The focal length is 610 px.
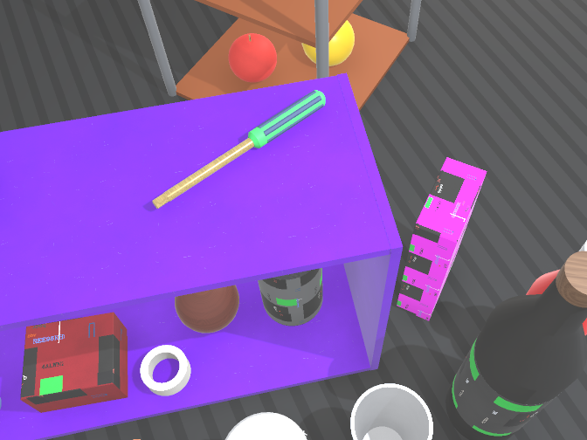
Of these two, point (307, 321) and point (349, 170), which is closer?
point (349, 170)

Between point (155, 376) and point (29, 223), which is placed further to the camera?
point (155, 376)

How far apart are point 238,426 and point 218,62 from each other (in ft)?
1.812

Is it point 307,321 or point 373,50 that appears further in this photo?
point 373,50

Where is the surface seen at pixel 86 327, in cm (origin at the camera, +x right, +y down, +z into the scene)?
(-20.6, 10.8, 62.0)

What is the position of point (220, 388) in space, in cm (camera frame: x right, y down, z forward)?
(-7.4, 17.3, 63.0)

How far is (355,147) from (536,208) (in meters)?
0.369

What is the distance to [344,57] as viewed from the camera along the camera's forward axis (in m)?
0.832

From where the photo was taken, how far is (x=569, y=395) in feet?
2.014

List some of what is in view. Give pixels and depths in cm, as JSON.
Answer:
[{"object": "ball", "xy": [208, 309], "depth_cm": 61.4}, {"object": "screwdriver", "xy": [253, 140], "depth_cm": 45.4}, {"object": "bottle", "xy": [528, 352], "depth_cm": 42.1}]

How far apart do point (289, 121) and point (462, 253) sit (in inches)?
13.13

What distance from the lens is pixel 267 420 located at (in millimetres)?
491

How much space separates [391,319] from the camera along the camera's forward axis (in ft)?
2.189

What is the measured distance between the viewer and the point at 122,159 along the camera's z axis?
0.466 metres

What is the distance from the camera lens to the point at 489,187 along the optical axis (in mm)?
751

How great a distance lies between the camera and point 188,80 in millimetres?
861

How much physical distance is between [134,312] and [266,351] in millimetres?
153

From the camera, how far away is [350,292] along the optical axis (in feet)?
2.227
